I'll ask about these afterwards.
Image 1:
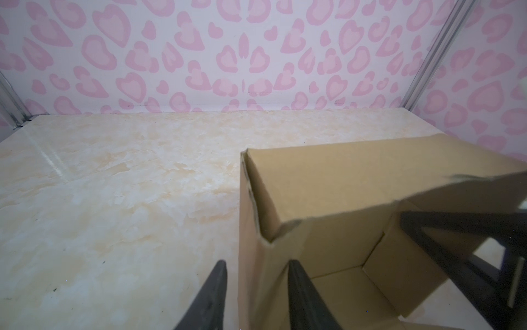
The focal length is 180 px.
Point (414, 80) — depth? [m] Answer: 0.630 m.
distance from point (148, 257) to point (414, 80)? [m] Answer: 0.874 m.
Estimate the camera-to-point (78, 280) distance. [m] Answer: 0.219 m.
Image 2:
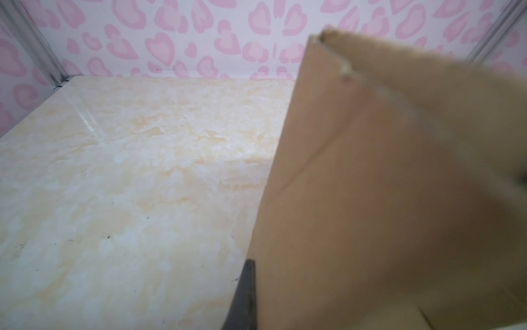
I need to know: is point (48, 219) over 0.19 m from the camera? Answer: Yep.
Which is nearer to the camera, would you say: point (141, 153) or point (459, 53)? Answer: Point (141, 153).
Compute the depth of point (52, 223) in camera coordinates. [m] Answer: 0.243 m.
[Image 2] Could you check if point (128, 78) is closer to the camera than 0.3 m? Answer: Nope.
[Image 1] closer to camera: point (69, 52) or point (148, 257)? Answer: Point (148, 257).
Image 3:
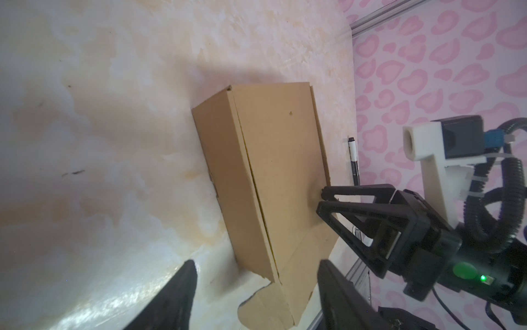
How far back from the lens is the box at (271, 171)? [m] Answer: 0.164 m.
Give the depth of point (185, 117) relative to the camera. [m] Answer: 0.160 m.
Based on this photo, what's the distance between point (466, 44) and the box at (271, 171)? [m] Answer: 0.729 m.
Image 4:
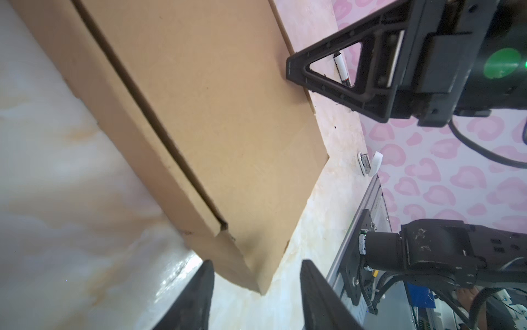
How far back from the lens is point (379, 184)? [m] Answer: 0.592 m.
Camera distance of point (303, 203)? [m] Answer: 0.145 m.
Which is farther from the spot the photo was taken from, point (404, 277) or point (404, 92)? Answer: Point (404, 277).
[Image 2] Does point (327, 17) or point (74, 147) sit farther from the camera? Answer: Point (327, 17).
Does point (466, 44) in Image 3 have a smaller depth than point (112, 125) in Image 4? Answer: Nope.
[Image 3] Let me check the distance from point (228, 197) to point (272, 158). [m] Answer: 0.051 m.
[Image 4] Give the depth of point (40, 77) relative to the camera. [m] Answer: 0.089 m.
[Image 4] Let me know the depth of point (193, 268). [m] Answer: 0.129 m.
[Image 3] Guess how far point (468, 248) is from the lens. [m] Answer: 0.159 m.
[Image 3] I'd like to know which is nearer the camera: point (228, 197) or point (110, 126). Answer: Point (110, 126).
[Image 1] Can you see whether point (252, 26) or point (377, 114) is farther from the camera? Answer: Point (377, 114).
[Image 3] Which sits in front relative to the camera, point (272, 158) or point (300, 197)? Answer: Point (272, 158).
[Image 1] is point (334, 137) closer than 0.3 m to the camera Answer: Nope.
